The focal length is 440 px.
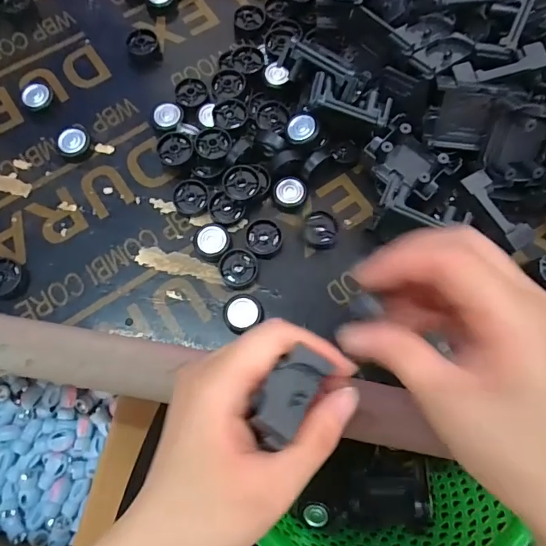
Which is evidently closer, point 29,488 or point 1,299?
point 1,299

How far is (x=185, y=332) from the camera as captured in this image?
27.3 centimetres

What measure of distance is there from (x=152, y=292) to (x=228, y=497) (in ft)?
0.472

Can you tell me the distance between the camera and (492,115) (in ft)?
0.895

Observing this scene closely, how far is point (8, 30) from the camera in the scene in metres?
0.342

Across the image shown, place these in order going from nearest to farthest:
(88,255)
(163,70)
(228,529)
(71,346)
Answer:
(228,529), (71,346), (88,255), (163,70)

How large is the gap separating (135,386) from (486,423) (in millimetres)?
182

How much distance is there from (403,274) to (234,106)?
7.29 inches

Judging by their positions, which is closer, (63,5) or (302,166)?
(302,166)

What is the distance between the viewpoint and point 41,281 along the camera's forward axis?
281 millimetres

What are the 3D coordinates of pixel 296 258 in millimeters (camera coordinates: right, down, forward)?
(16, -10, 291)

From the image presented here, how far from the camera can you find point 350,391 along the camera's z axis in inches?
7.70

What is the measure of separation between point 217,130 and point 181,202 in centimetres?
5.6

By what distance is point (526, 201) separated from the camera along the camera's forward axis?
0.290 meters

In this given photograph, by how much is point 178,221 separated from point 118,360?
9.8 centimetres

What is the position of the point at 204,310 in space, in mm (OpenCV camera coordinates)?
(-43, 24, 277)

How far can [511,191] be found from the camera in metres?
0.293

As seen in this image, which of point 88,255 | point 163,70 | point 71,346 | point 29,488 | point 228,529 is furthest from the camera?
point 29,488

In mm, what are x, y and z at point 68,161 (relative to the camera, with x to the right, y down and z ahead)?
(-142, -77, 305)

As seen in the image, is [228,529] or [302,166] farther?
[302,166]

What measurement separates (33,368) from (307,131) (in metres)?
0.220

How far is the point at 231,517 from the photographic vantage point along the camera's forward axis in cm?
17.2

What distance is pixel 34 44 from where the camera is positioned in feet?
1.101
